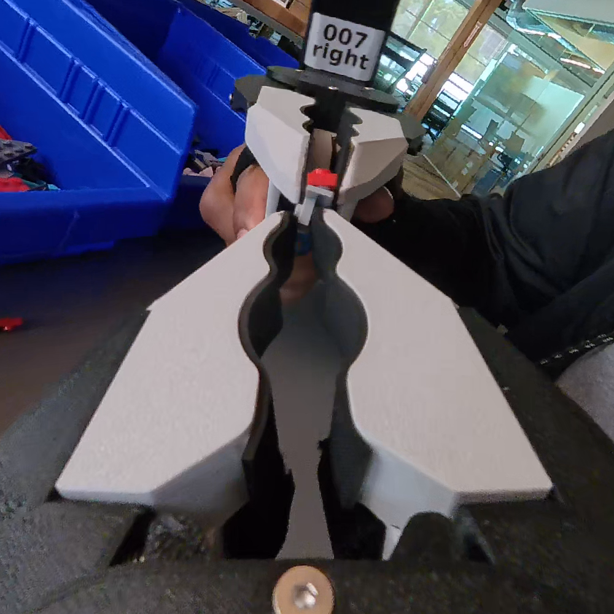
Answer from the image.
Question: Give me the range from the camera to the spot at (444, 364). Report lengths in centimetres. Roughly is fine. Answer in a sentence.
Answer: Measured from the camera, the spot at (444, 364) is 8 cm away.

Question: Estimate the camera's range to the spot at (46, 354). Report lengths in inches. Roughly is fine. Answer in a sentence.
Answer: The camera sees the spot at (46, 354) at a depth of 9 in.

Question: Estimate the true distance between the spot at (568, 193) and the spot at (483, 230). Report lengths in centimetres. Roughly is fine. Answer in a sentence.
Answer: distance from the spot at (568, 193) to the spot at (483, 230) is roughly 8 cm

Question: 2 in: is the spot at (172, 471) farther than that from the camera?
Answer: yes

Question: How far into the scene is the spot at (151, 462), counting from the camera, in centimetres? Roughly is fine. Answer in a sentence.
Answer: The depth of the spot at (151, 462) is 7 cm.

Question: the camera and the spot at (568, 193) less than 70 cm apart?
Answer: yes

